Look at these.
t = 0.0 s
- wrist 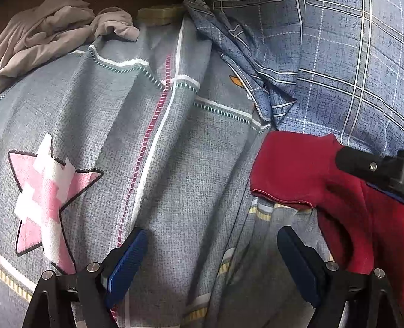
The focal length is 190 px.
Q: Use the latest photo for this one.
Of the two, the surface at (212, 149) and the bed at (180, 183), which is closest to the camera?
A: The bed at (180, 183).
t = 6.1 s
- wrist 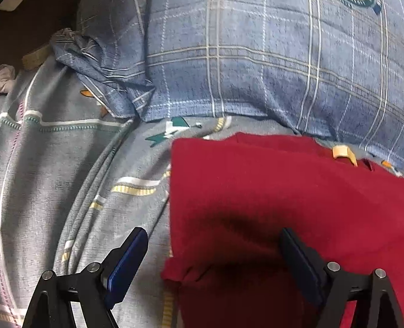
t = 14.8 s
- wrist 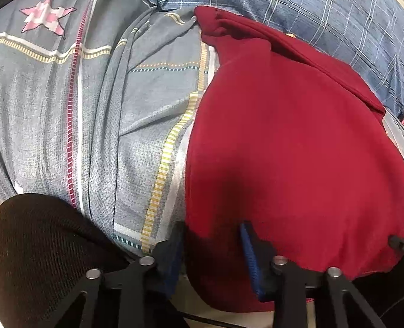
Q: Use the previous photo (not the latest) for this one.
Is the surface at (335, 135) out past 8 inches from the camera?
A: Yes.
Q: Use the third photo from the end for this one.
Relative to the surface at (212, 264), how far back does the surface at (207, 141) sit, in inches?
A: 2.0 inches.
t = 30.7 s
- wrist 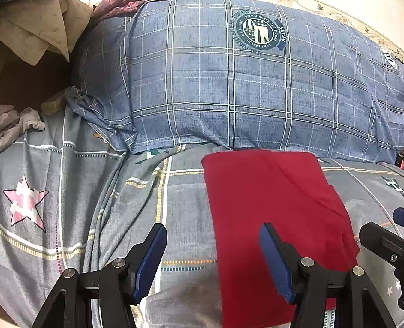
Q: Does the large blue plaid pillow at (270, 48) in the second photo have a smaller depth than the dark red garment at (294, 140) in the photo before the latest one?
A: No.
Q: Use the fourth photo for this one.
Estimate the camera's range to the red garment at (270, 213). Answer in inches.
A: 8.7 inches.
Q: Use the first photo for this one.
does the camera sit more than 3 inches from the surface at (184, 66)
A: Yes.
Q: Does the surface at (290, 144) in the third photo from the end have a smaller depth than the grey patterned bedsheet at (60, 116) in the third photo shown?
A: No.
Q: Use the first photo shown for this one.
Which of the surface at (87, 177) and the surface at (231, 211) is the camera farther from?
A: The surface at (231, 211).
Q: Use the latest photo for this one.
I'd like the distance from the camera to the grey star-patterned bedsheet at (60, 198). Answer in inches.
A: 9.8 inches.
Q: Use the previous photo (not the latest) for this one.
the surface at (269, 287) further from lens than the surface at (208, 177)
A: No.
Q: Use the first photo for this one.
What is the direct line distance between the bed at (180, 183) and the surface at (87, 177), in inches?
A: 2.9 inches.
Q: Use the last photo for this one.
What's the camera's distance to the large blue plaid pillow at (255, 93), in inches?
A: 17.8 inches.
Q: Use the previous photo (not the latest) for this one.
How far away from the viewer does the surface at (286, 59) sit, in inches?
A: 8.8 inches.
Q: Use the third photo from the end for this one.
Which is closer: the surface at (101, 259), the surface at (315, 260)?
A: The surface at (315, 260).
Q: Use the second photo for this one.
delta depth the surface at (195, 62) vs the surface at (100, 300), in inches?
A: 8.1 inches.
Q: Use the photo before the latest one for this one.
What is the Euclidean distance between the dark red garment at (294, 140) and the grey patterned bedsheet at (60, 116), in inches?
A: 8.1 inches.
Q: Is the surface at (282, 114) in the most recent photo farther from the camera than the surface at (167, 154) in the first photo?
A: Yes.
